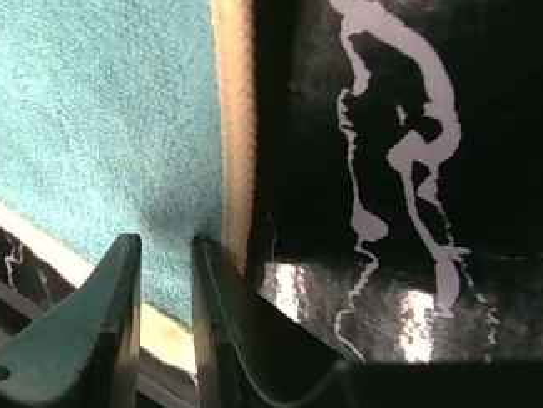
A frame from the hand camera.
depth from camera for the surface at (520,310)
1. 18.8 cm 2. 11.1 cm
2

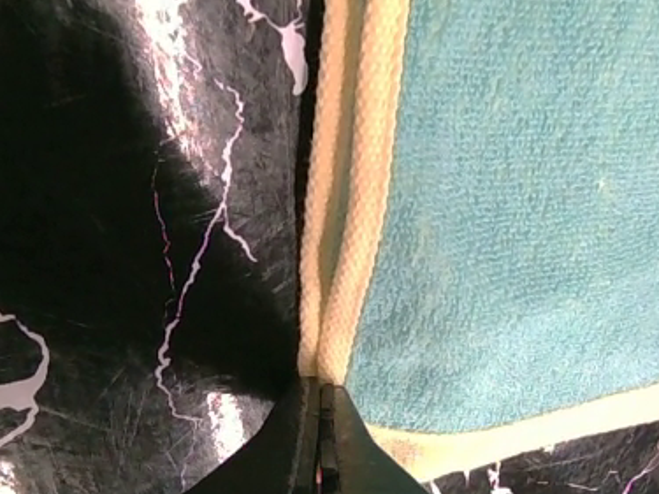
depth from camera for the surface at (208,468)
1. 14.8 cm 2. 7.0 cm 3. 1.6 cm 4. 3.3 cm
1

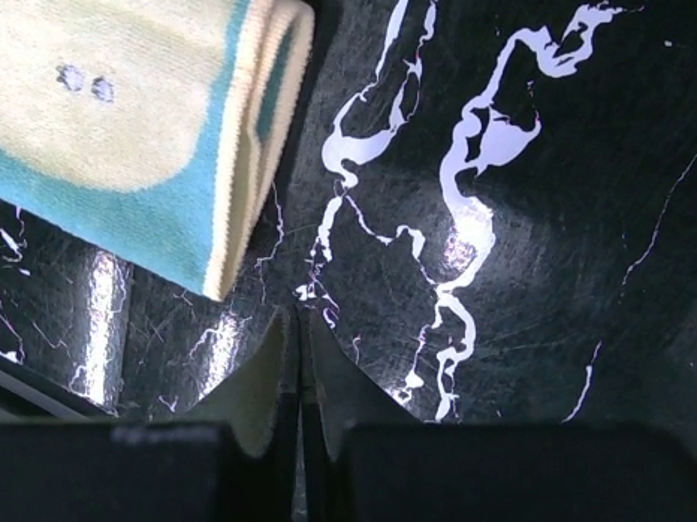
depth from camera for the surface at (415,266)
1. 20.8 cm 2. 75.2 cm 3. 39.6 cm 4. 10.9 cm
1

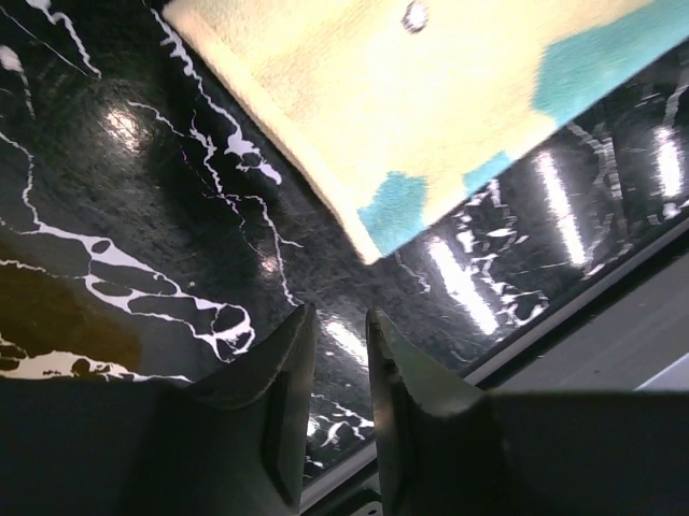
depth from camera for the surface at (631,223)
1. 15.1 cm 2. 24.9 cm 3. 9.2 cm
2

